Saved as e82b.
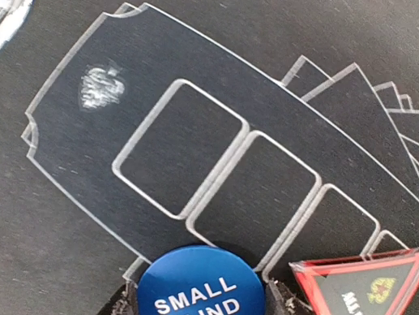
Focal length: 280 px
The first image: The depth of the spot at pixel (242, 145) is 0.103 metres.
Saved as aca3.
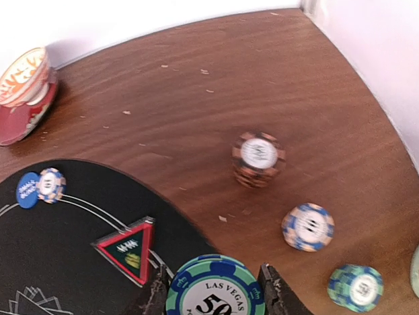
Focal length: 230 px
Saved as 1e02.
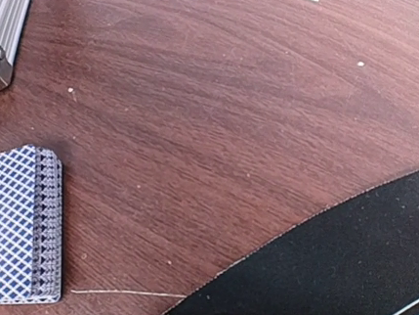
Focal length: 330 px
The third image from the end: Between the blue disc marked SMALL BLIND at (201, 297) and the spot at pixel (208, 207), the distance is 0.033 metres.
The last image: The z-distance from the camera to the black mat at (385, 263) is 0.101 metres.
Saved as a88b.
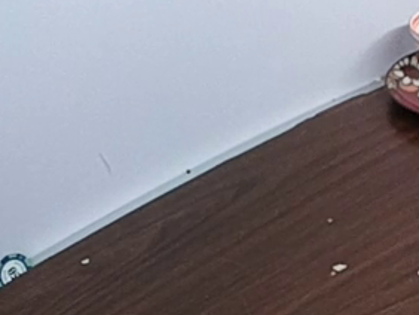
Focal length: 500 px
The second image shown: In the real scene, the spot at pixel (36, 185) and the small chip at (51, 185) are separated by 0.035 metres, point to point.
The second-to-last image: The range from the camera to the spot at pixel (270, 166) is 0.126 metres.
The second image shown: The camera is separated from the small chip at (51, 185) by 0.223 metres.
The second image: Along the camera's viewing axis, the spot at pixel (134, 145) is 0.248 metres out.
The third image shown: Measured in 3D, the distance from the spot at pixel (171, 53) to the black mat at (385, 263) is 0.133 metres.
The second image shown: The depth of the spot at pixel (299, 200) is 0.208 metres.
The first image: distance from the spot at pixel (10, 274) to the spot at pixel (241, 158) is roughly 0.119 metres
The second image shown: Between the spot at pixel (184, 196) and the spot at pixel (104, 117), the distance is 0.151 metres.
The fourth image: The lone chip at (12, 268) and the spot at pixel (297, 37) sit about 0.354 metres from each other.
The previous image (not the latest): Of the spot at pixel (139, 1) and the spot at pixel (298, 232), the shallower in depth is the spot at pixel (298, 232).
